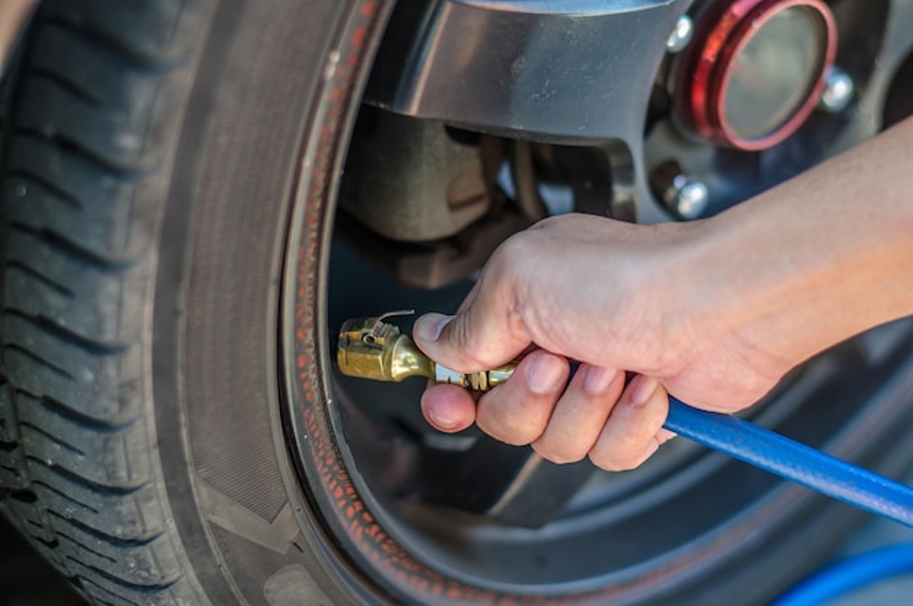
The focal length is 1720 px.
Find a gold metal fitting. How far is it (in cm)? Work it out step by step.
Pixel: (401, 357)
Edges: (340, 339), (503, 381)
Apparent span = sqrt((503 - 340)^2 + (381 - 339)^2) = 168 px
Physical span ≈ 5.9 cm
Distance from the camera = focal length * physical span / apparent span = 1720 * 5.9 / 168 = 60.4 cm
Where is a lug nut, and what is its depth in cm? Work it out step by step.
Pixel: (680, 192)
Edges: (654, 170), (702, 212)
Apparent span = sqrt((702 - 654)^2 + (212 - 170)^2) = 64 px
Physical span ≈ 2.6 cm
Distance from the camera = focal length * physical span / apparent span = 1720 * 2.6 / 64 = 69.9 cm
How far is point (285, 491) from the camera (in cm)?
56.5
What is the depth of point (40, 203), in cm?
50.3
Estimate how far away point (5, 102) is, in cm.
50.7
